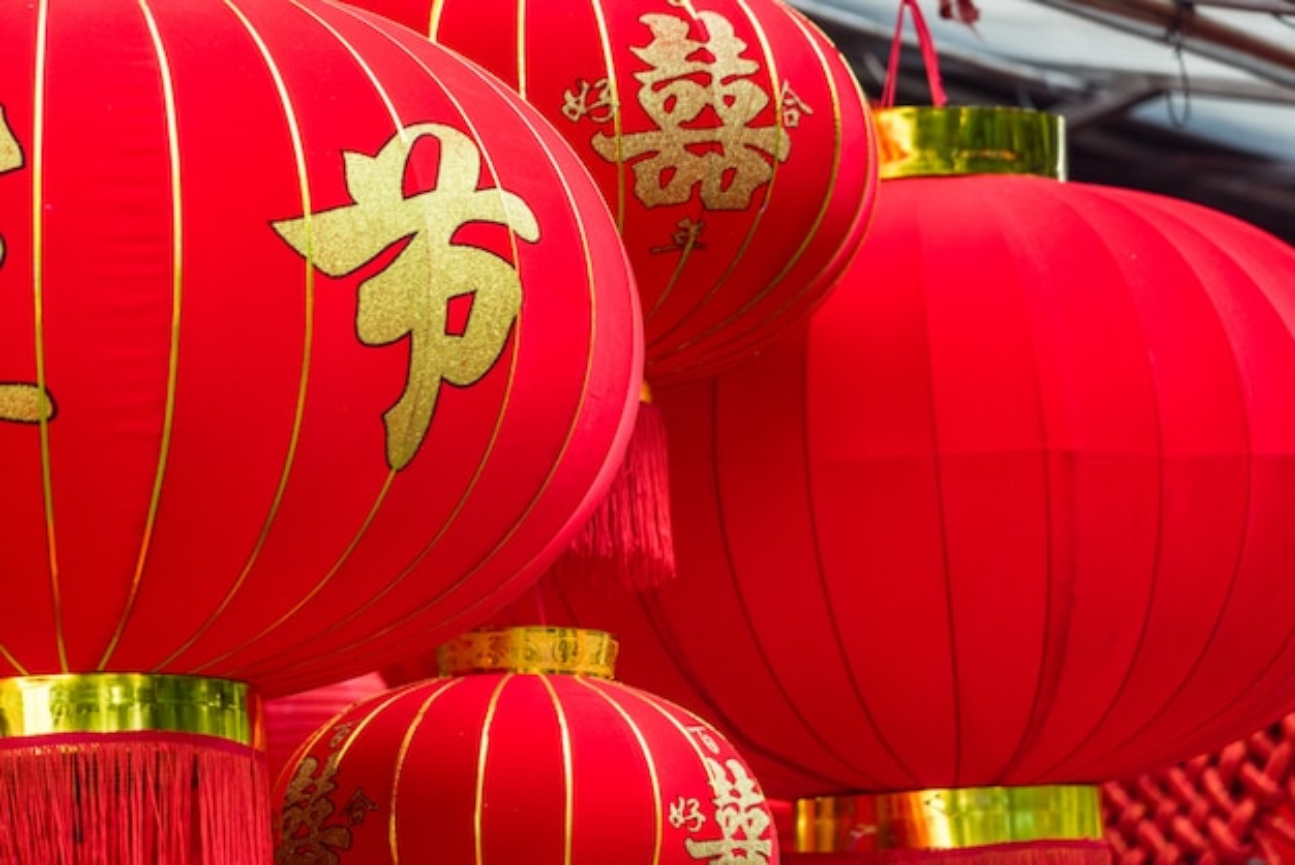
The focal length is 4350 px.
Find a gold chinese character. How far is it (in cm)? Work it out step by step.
Pixel: (420, 270)
Edges: (404, 133), (412, 456)
Size in pixels = √((412 - 404)² + (456 - 133)²) = 323 px
True size ≈ 15.5 cm
Distance = focal length × true size / size in pixels = 4350 × 15.5 / 323 = 208.7 cm
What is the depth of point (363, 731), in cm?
248.1
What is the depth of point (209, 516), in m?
2.060
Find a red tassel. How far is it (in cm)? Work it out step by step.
Pixel: (629, 518)
Edges: (605, 582), (658, 410)
Size in pixels = √((658 - 605)² + (582 - 410)²) = 180 px
True size ≈ 10.5 cm
Distance = focal length × true size / size in pixels = 4350 × 10.5 / 180 = 253.8 cm
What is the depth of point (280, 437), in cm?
205.8
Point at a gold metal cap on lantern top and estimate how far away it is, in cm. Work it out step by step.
Pixel: (948, 818)
Edges: (799, 826), (1101, 814)
Size in pixels = √((1101 - 799)² + (826 - 814)²) = 302 px
True size ≈ 19.5 cm
Distance = focal length × true size / size in pixels = 4350 × 19.5 / 302 = 280.9 cm
